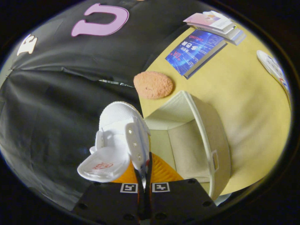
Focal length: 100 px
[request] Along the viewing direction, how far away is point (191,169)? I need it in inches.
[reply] about 10.5 inches
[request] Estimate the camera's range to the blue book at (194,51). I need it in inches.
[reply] about 11.1 inches
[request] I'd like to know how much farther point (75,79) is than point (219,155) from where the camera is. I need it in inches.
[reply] about 14.9 inches
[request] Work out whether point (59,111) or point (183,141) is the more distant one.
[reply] point (59,111)
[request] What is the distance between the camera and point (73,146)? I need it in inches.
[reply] about 14.8 inches
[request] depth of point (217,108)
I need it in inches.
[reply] about 10.0 inches
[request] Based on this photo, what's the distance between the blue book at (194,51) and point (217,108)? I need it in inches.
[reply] about 9.5 inches
